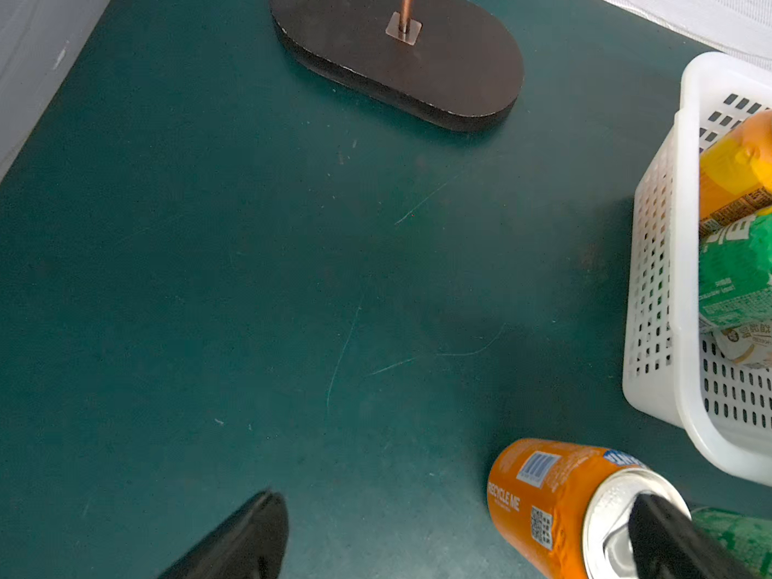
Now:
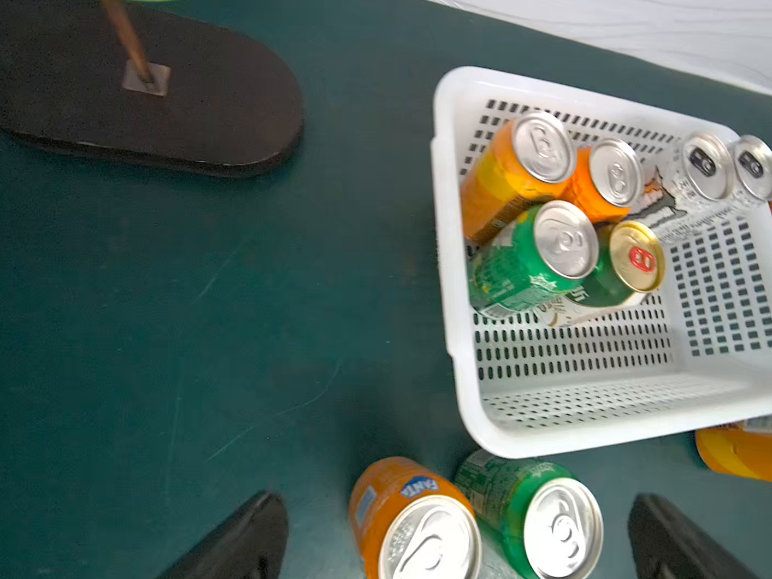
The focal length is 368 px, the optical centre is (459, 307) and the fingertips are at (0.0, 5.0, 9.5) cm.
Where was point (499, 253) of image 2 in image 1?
[722, 249]
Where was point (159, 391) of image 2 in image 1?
[345, 296]
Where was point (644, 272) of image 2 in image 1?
out of view
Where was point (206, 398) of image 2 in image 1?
[381, 316]
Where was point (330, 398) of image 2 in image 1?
[488, 357]
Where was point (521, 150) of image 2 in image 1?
out of view
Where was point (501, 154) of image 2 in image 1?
[751, 139]
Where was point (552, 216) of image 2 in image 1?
out of view
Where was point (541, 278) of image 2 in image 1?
out of view
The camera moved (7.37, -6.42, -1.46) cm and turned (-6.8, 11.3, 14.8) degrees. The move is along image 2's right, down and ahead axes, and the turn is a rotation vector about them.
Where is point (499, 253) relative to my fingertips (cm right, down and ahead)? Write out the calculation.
In image 1: (722, 249)
Lens distortion: small
Without the rotation = (722, 249) rotated by (6.8, -11.3, -14.8) degrees = (606, 160)
Disparity in x = 606 - 499 = 107 px
Pixels from centre = 606 - 459 = 147 px
Depth = (focal length * move right - pixels from centre * move ahead) / disparity = (368 * 7.37 - 147 * (-1.46)) / 107 = (2712.16 - (-214.62)) / 107 = 2926.78 / 107 = 27.4 cm
Right of the camera: about 3.0 cm
Down from the camera: about -3.8 cm
From the fingertips = (right, down, depth) - fingertips = (3.0, -3.8, 27.4) - (0.0, 5.0, 9.5) = (3.0, -8.8, 17.9) cm
Between the fingers? no
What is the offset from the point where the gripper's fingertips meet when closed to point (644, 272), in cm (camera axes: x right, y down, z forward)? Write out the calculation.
In image 1: out of view, so can't triangulate
Depth by eye: about 27.5 cm
Right of the camera = (x - centre x) * depth / focal length = (644 - 459) * 27.5 / 368 = 13.8 cm
Down from the camera = (y - centre y) * depth / focal length = (272 - 307) * 27.5 / 368 = -2.6 cm
From the fingertips = (right, down, depth) - fingertips = (13.8, -2.6, 27.5) - (0.0, 5.0, 9.5) = (13.8, -7.6, 18.0) cm
Between the fingers? no
